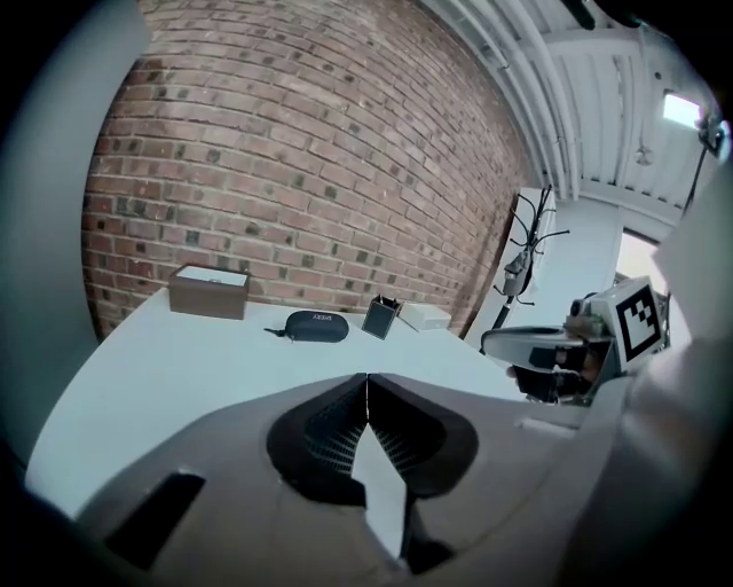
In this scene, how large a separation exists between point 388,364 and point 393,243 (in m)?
0.463

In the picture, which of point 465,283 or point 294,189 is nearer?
point 294,189

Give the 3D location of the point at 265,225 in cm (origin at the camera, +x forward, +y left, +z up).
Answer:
(44.8, 29.8, 18.7)

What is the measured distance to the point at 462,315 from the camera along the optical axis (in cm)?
126.6

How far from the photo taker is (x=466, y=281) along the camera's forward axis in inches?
43.49

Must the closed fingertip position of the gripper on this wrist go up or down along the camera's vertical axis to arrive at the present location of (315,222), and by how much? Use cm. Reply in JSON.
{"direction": "up", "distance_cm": 26.3}

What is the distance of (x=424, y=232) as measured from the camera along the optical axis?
750 millimetres

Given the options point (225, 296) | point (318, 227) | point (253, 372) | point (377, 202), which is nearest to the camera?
point (253, 372)

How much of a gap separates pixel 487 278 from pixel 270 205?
1.534 meters

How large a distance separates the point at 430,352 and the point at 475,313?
1.110 meters

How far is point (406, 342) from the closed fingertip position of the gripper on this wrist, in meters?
0.533

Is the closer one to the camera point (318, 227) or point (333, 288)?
point (318, 227)

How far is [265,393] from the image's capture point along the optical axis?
0.805 feet

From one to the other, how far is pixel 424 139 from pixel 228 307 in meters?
0.913

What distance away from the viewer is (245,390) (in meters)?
0.234

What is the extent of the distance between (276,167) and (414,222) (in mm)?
553

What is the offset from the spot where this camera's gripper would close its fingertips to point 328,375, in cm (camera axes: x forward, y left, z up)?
(23.3, 9.1, -13.1)

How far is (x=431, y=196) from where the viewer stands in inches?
27.35

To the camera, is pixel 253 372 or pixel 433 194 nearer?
pixel 253 372

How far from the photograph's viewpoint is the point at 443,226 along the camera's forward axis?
2.622ft

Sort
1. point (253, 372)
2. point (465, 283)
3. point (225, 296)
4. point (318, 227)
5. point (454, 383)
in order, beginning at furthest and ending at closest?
point (465, 283)
point (318, 227)
point (454, 383)
point (225, 296)
point (253, 372)

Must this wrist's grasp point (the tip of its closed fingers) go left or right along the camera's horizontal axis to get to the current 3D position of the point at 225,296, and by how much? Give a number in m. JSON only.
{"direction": "left", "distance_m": 0.354}

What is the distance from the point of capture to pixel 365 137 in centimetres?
47.4

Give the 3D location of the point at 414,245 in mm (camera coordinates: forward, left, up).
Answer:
(751, -211, 195)

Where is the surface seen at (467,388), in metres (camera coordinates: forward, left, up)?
(0.434, -0.301, -0.296)

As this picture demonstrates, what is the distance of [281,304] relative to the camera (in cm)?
55.8

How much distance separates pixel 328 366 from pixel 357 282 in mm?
373
